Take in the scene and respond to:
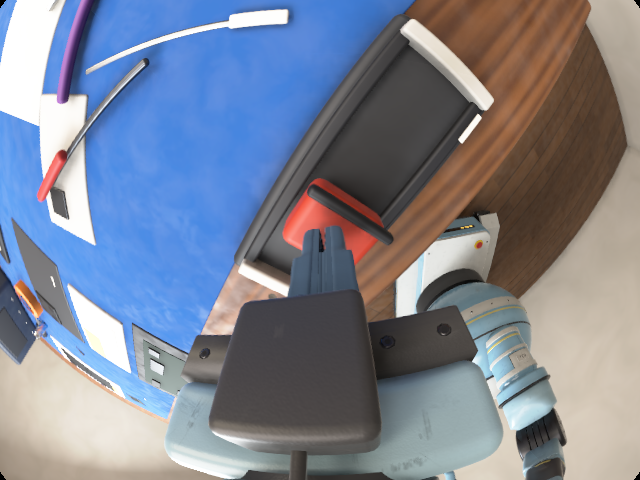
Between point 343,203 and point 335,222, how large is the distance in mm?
17

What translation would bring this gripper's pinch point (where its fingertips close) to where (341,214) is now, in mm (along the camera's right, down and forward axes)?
(10, -20, -7)

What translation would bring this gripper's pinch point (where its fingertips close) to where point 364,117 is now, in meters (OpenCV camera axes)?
(0.029, -0.095, 0.001)

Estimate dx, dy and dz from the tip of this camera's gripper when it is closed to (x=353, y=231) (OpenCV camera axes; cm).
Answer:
(1.9, -0.9, 0.8)

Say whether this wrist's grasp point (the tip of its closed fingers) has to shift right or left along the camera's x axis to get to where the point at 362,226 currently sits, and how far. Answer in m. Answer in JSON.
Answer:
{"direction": "right", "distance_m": 0.024}

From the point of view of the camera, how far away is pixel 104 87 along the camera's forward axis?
142mm

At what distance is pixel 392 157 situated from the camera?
0.175 m

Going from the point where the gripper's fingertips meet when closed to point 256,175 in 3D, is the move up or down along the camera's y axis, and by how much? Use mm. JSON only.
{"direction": "up", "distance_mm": 62}

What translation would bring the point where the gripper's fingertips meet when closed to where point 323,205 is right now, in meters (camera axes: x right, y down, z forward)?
(-0.002, -0.025, -0.009)

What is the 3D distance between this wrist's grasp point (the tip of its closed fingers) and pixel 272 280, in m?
0.088

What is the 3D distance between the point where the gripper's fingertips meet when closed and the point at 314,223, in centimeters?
1.8

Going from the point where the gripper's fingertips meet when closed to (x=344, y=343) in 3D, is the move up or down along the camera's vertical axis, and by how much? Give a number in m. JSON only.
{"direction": "down", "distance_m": 0.016}

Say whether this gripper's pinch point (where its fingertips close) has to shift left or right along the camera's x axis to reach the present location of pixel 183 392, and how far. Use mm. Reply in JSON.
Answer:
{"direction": "left", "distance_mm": 47}

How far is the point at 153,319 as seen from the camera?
33.3 centimetres

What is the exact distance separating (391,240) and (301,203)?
0.222 ft

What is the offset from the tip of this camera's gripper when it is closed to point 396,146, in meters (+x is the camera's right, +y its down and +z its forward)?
(0.056, -0.077, 0.012)

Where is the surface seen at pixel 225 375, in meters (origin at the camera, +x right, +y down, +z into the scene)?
(-0.019, 0.027, 0.040)

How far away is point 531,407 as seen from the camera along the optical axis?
336mm

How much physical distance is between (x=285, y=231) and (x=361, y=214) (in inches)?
2.19

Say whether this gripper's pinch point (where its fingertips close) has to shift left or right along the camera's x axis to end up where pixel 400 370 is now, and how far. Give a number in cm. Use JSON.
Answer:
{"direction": "right", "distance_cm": 1.7}
